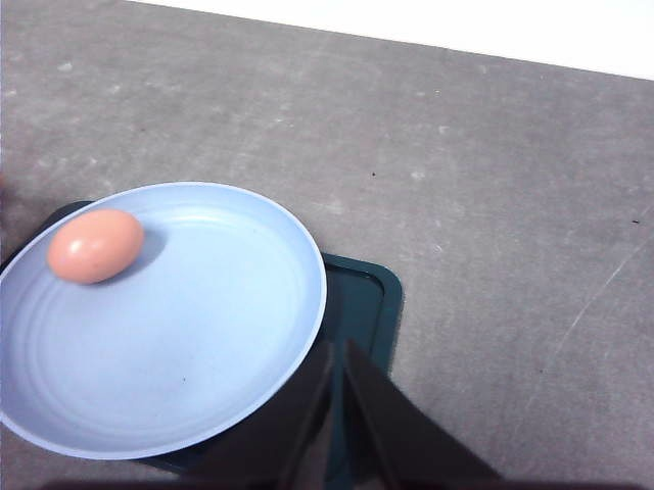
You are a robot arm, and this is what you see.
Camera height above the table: 261 mm.
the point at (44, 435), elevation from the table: 28 mm.
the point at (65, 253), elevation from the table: 41 mm.
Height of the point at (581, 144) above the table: 0 mm.
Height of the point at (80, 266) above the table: 35 mm.
